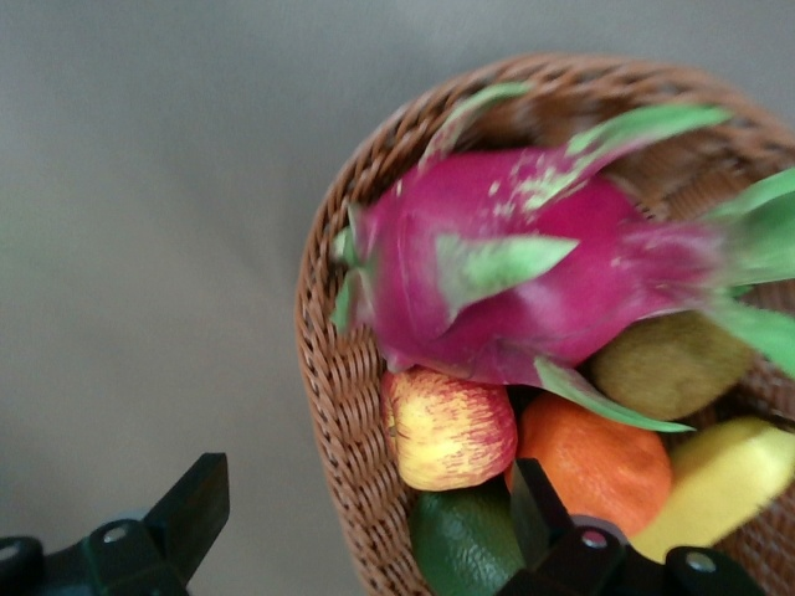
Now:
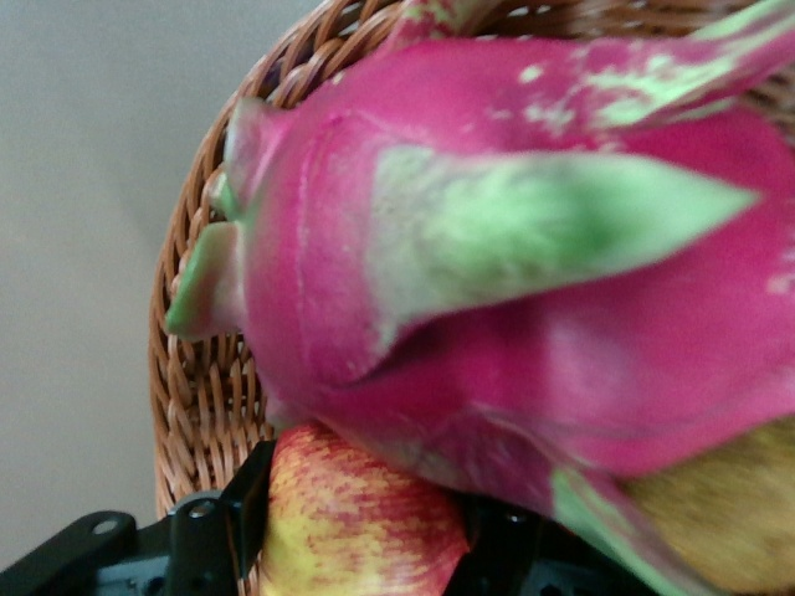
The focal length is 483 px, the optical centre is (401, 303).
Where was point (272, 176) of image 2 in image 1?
[379, 247]
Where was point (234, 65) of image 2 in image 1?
[298, 154]
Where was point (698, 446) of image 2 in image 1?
[598, 336]
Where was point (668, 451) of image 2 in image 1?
[585, 341]
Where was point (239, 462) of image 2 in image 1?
[360, 411]
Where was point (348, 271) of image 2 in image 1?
[430, 288]
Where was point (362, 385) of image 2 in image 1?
[444, 337]
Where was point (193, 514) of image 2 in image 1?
on the gripper
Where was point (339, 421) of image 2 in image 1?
[432, 360]
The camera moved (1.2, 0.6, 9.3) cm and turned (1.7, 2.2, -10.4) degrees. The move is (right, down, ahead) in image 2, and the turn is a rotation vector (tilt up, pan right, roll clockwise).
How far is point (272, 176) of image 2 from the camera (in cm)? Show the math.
Match in image 1: (379, 247)
Lens distortion: small
With the camera's turn undone = (379, 247) rotated by (-1.7, -2.2, 10.4) degrees = (370, 257)
Parallax in x = 370 - 272 = 98 px
Pixels from centre = 370 - 401 = -31 px
Depth = (focal length · move right - pixels from centre · move ahead) / parallax = (483 · 1.2 - (-31) · 9.3) / 98 = (579.6 - (-288.3)) / 98 = 867.9 / 98 = 8.9 cm
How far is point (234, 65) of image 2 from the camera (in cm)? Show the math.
Match in image 1: (298, 154)
Lens distortion: small
With the camera's turn undone = (298, 154) rotated by (-1.7, -2.2, 10.4) degrees = (307, 151)
Parallax in y = 151 - 65 = 86 px
Pixels from centre = 151 - 303 = -152 px
Depth = (focal length · move down - pixels from centre · move ahead) / parallax = (483 · 0.6 - (-152) · 9.3) / 86 = (289.8 - (-1413.6)) / 86 = 1703.4 / 86 = 19.8 cm
